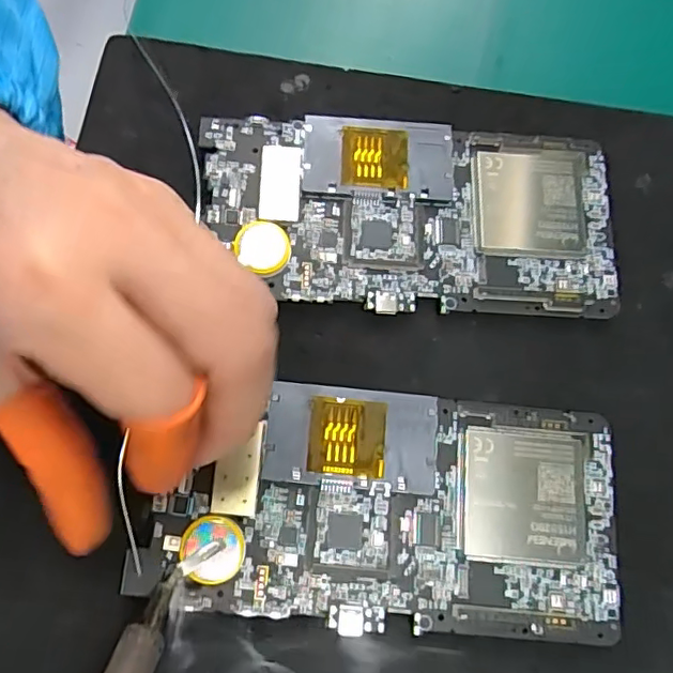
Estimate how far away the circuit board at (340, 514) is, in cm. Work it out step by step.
Edges: (125, 555), (620, 605)
Real size ≈ 16.2 cm
Apparent size = √((620 − 125)² + (605 − 555)²) = 498 px
Focal length ≈ 600 px
Distance from the camera = focal length × real size ÷ apparent size = 600 × 16.2 ÷ 498 = 19.5 cm
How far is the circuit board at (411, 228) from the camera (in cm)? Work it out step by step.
Edges: (204, 213), (612, 223)
Real size ≈ 15.1 cm
Apparent size = √((612 − 204)² + (223 − 213)²) = 408 px
Distance from the camera = focal length × real size ÷ apparent size = 600 × 15.1 ÷ 408 = 22.2 cm
